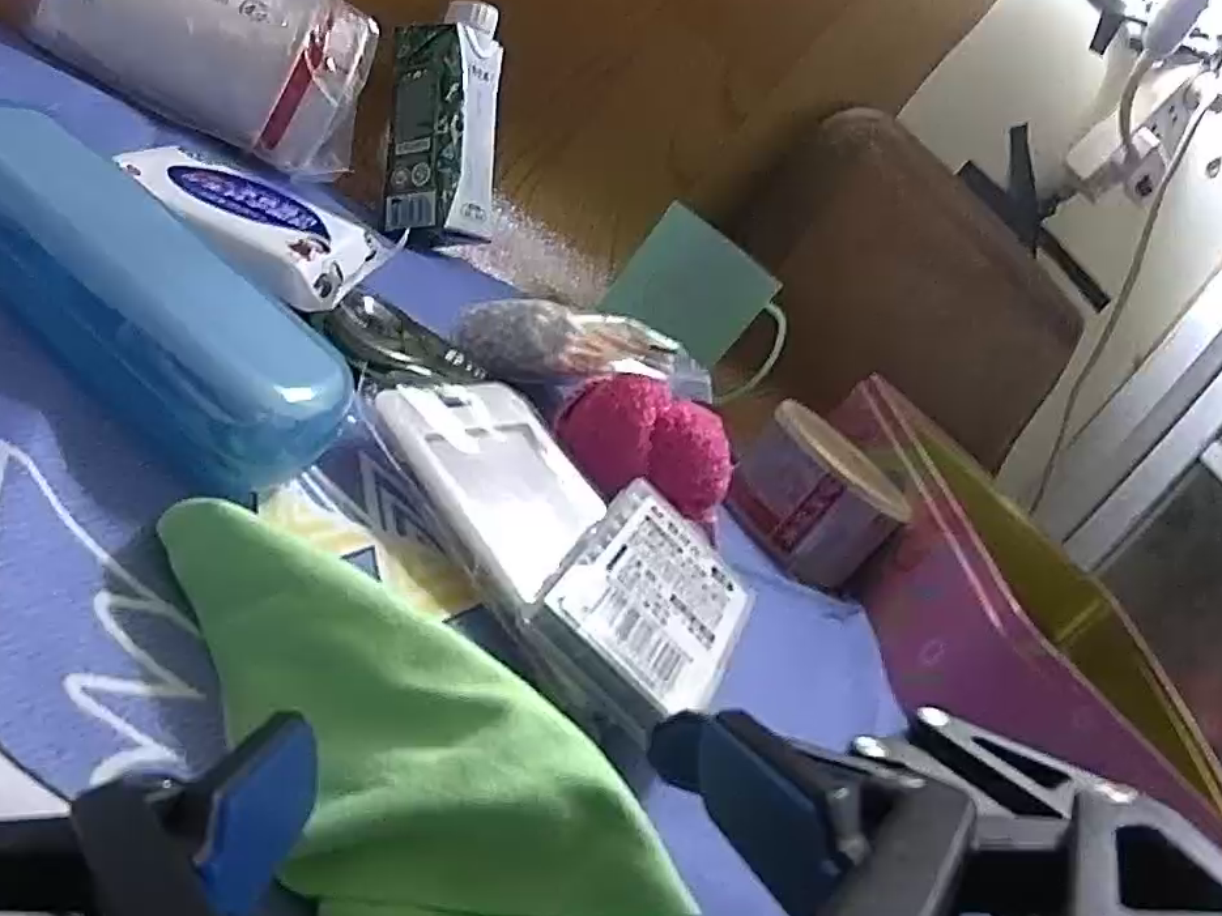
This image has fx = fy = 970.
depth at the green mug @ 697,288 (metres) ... 0.515
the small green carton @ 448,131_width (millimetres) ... 57
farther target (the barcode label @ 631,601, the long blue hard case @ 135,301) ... barcode label
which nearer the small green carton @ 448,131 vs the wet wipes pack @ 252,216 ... wet wipes pack
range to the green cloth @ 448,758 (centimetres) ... 15.3
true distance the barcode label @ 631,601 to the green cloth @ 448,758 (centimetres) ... 11.1
